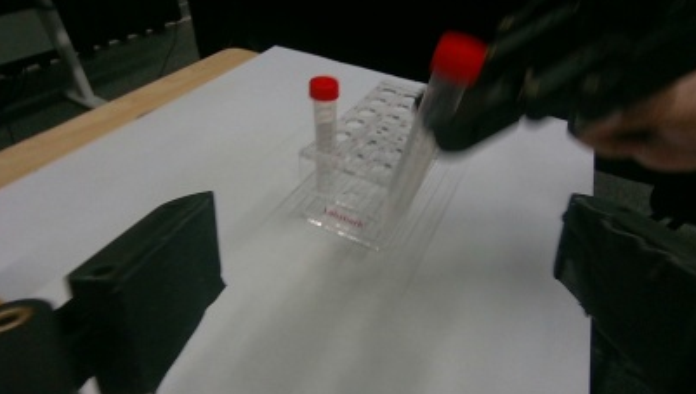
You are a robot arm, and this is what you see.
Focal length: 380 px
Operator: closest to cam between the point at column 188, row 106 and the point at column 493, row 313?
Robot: the point at column 493, row 313
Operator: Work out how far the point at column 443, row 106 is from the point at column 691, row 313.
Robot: around 128 millimetres
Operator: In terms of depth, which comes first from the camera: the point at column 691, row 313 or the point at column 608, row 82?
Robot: the point at column 691, row 313
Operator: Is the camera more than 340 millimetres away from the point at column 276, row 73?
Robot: yes
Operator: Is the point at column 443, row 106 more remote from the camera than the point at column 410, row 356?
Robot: no
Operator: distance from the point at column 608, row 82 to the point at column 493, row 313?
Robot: around 182 millimetres
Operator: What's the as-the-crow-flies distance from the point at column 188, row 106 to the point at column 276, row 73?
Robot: around 145 millimetres
